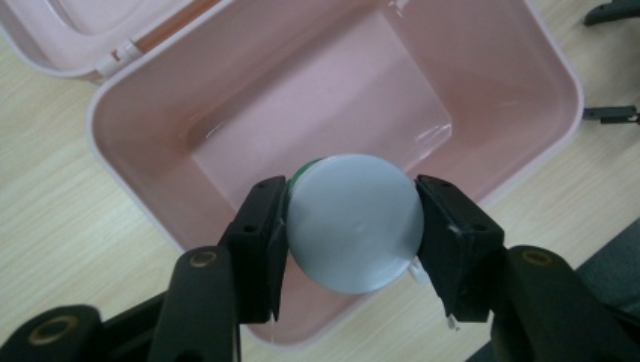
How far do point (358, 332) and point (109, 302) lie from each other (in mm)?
220

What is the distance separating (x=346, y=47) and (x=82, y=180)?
24.5cm

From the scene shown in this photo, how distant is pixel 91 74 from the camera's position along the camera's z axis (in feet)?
0.491

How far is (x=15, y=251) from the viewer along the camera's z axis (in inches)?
10.29

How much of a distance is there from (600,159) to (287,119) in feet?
1.022

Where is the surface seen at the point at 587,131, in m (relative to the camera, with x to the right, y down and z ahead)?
(0.265, -0.048, 0.319)

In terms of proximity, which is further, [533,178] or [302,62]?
[533,178]

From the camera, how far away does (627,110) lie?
282 millimetres

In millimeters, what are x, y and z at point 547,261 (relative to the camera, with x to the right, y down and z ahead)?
(46, 16, 65)

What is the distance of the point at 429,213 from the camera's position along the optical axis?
8.7 centimetres

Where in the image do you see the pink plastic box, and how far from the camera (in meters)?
(530,98), 0.202 meters

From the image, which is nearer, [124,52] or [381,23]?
[124,52]

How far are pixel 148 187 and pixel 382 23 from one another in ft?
0.757

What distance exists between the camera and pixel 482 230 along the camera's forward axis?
0.073 m

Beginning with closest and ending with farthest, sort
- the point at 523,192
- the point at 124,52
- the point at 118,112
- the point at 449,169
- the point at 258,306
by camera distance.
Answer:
the point at 258,306, the point at 124,52, the point at 118,112, the point at 449,169, the point at 523,192

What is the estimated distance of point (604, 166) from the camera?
324 mm

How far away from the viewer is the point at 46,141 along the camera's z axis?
0.846 ft

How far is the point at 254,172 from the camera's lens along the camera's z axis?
0.914 ft
